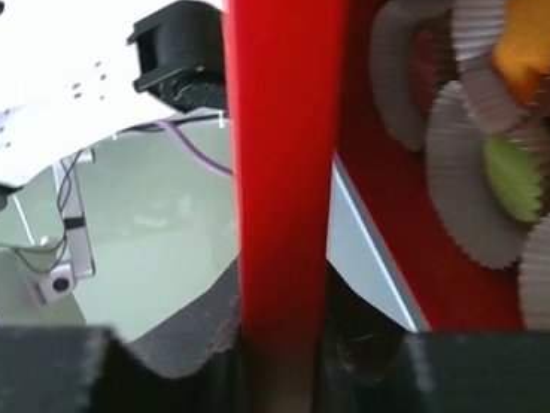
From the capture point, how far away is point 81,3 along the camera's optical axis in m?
0.752

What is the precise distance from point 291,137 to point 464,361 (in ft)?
0.137

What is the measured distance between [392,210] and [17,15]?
66.1 centimetres

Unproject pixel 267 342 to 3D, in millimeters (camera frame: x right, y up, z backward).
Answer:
(-1, -22, -98)

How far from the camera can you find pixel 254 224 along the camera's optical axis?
82 mm

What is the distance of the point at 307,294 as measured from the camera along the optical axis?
91 mm

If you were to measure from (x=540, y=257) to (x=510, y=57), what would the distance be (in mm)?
77

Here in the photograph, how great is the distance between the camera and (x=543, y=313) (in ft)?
0.722

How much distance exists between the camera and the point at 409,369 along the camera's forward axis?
0.145 feet

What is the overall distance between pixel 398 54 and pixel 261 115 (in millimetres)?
258

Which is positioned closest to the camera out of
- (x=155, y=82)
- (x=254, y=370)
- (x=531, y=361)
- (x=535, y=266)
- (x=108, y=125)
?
(x=531, y=361)

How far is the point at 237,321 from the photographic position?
0.098 meters

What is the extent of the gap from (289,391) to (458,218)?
0.173 meters

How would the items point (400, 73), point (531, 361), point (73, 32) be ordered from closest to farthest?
point (531, 361) < point (400, 73) < point (73, 32)

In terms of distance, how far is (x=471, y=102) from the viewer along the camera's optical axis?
233 mm

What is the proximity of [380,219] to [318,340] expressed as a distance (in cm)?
16.9

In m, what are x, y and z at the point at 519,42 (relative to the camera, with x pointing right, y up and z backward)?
(0.092, 0.061, -0.212)

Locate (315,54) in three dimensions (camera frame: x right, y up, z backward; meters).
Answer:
(0.005, 0.018, -0.067)

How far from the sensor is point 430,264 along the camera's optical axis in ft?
0.794

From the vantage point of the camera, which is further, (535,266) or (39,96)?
(39,96)

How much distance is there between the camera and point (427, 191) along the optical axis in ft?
0.910

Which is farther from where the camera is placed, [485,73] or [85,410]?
[485,73]

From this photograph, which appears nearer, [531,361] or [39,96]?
[531,361]
